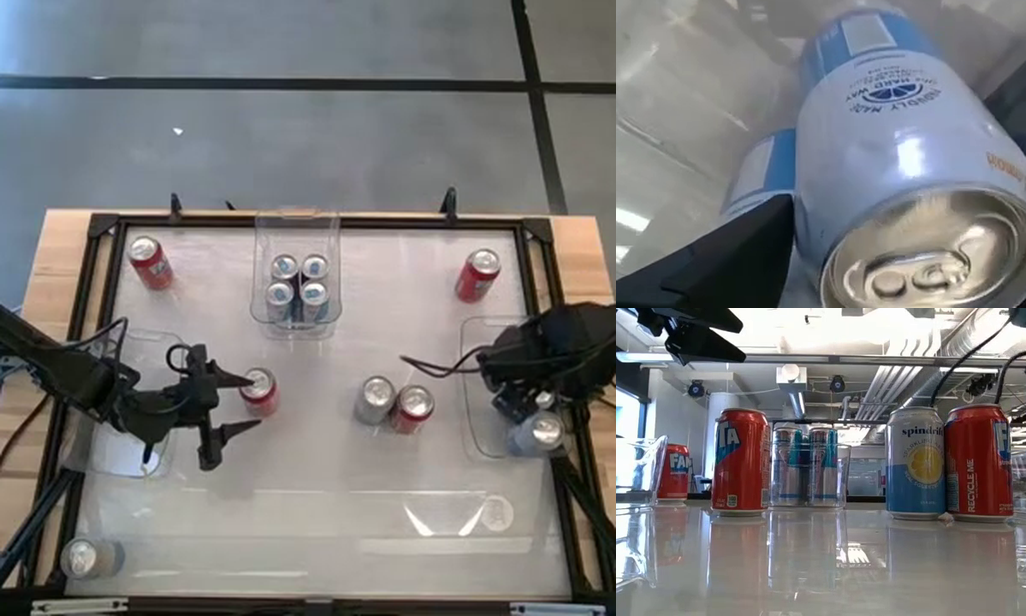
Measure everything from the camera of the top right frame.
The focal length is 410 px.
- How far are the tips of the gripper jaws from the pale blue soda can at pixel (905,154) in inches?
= 1.1
